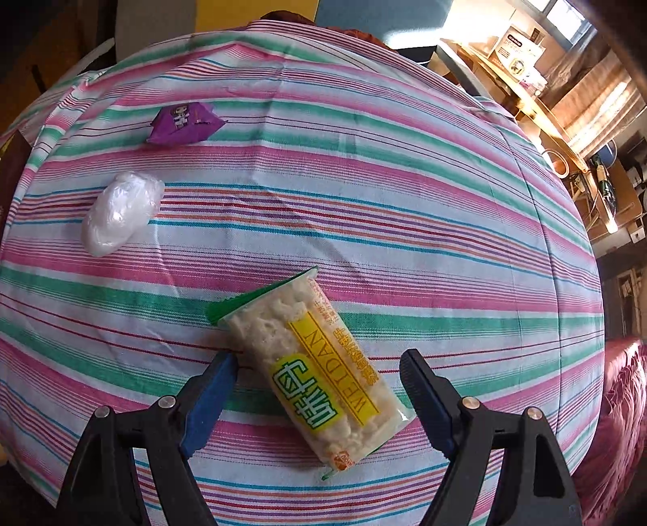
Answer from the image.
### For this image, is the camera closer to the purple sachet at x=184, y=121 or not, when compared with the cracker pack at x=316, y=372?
no

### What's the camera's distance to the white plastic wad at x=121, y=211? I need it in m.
It's 0.094m away.

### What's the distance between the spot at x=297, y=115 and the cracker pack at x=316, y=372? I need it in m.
Estimated: 0.197m.

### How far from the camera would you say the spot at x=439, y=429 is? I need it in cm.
It's 6.6cm away.

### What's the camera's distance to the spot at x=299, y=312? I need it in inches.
Around 4.4in.

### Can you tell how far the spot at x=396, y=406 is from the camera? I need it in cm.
Close to 10.7cm.

